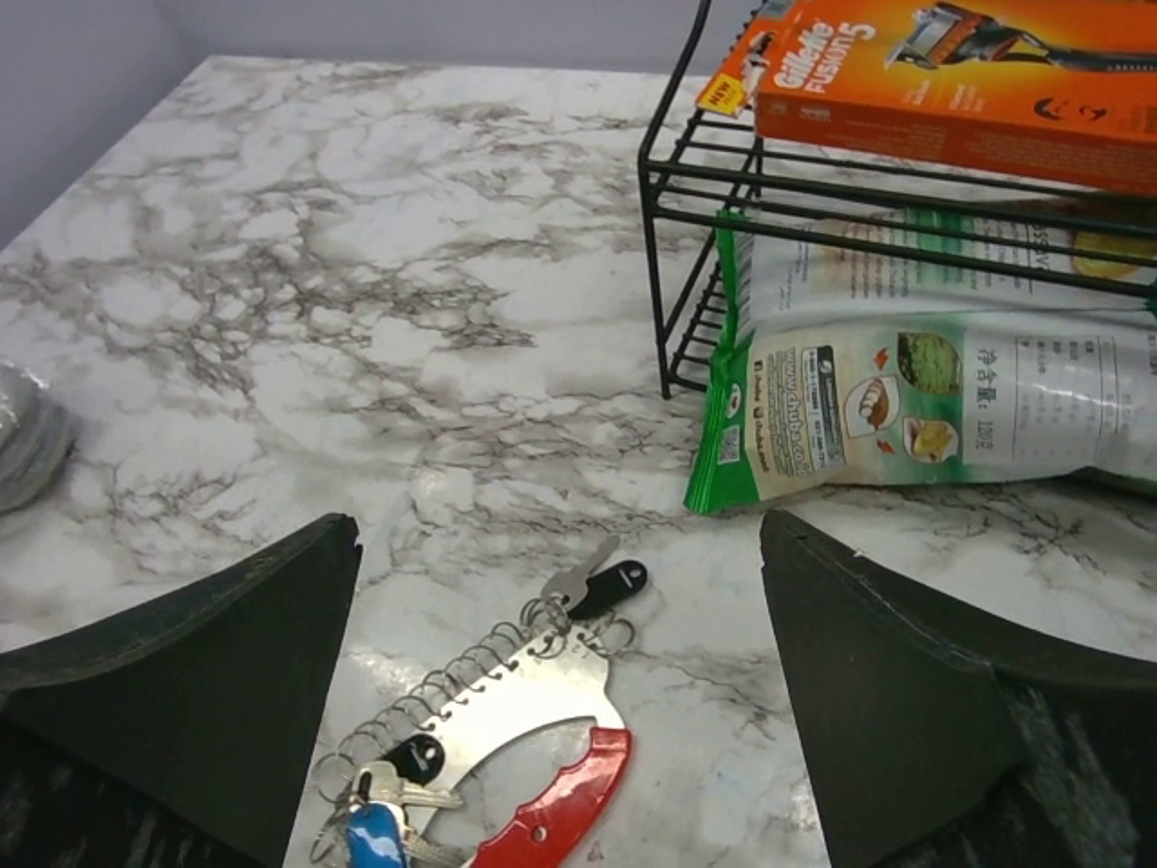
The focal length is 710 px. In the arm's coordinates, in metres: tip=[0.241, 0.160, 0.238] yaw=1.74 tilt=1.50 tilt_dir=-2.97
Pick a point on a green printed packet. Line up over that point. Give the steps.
Green printed packet: at (865, 369)
Where the gripper would land: (651, 762)
Gap right in the picture ≈ 0.117 m
Gap up in the picture ≈ 0.144 m
Picture right, in the arm's axes = (cos(yaw), sin(yaw)) = (cos(1.74), sin(1.74)) = (-0.168, 0.986)
Picture up, in the arm's axes = (-sin(yaw), cos(yaw)) = (-0.986, -0.168)
Move = gap right × picture right + gap up × picture up = 0.117 × (-0.168, 0.986) + 0.144 × (-0.986, -0.168) = (-0.162, 0.091) m
Goal = tip + move = (0.241, 0.160) + (-0.162, 0.091) = (0.079, 0.251) m
Length of the move = √((-0.162)² + 0.091²) = 0.186 m
Lined up before the move (within 0.02 m)? 0.186 ≥ 0.02, so no
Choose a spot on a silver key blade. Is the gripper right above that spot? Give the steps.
Silver key blade: at (568, 583)
Where the gripper would land: (651, 762)
Gap right in the picture ≈ -0.038 m
Gap up in the picture ≈ 0.091 m
Picture right, in the arm's axes = (cos(yaw), sin(yaw)) = (cos(1.74), sin(1.74)) = (-0.168, 0.986)
Picture up, in the arm's axes = (-sin(yaw), cos(yaw)) = (-0.986, -0.168)
Move = gap right × picture right + gap up × picture up = -0.038 × (-0.168, 0.986) + 0.091 × (-0.986, -0.168) = (-0.083, -0.053) m
Goal = tip + move = (0.241, 0.160) + (-0.083, -0.053) = (0.158, 0.107) m
Length of the move = √((-0.083)² + (-0.053)²) = 0.098 m
Lined up (within 0.02 m)? 0.098 ≥ 0.02, so no
